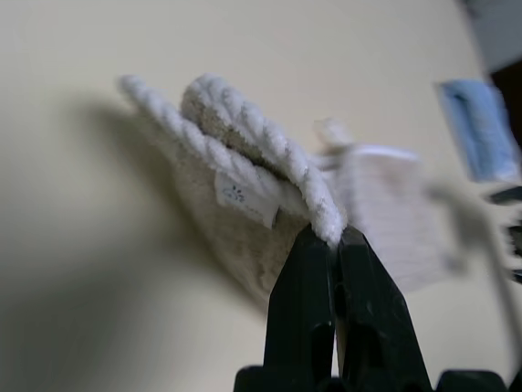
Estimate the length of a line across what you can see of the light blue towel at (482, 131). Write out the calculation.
Actual span ~ 16.4 cm
Opposite edges: (466, 80), (499, 180)
Span in the image = sqrt((499 - 466)**2 + (180 - 80)**2) = 105 px
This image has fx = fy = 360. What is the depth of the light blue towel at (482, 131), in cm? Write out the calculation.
Depth = focal length * actual span / span in the image = 360 * 16.4 / 105 = 56.2 cm
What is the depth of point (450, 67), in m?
0.627
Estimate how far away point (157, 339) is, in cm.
18.9
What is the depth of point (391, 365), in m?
0.066
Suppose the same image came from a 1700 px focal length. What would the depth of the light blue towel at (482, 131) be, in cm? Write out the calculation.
Depth = focal length * actual span / span in the image = 1700 * 16.4 / 105 = 265.5 cm
